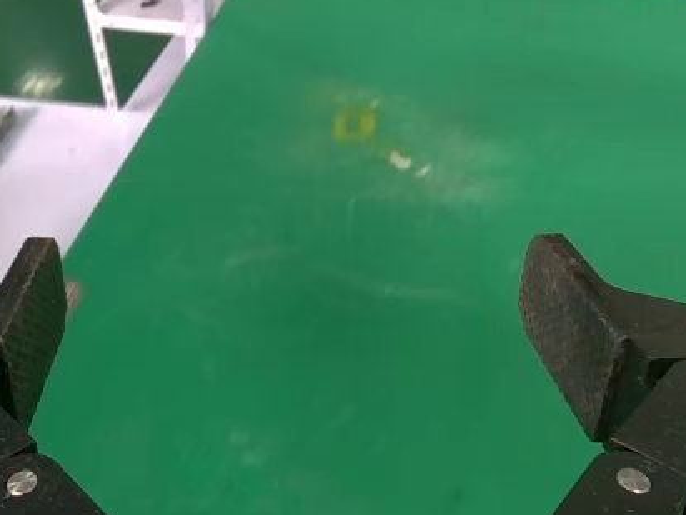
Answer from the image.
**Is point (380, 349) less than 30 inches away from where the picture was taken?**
yes

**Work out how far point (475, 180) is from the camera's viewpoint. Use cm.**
approx. 52.6 centimetres

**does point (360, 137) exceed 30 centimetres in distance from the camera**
yes

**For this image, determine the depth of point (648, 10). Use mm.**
approx. 730 millimetres

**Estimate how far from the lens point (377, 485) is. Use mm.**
approx. 357 millimetres

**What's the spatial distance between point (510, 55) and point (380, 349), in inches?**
approx. 13.9 inches

